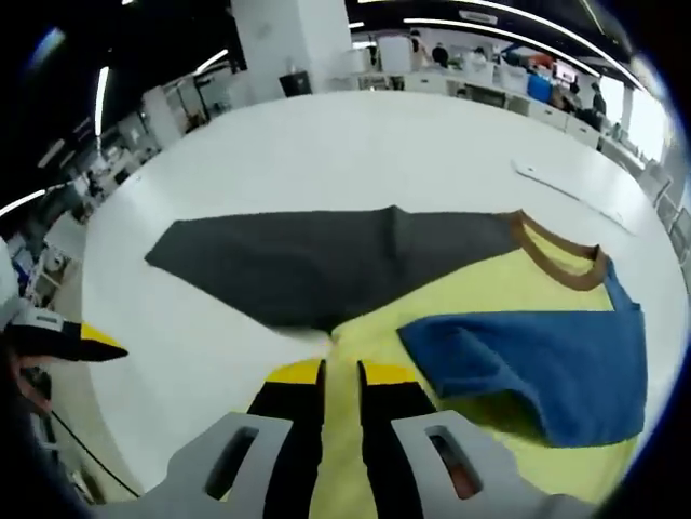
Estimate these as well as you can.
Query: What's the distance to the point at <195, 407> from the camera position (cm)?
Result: 12.1
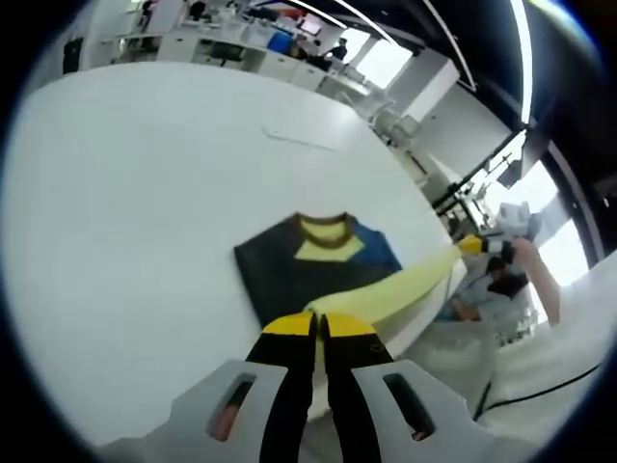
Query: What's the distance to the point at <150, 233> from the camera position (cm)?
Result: 20.9
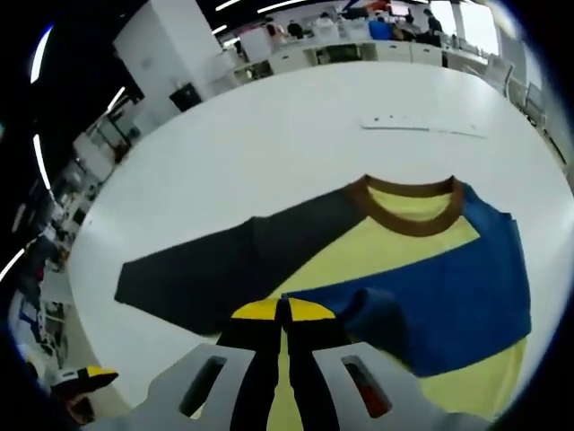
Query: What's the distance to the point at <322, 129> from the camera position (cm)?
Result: 31.2
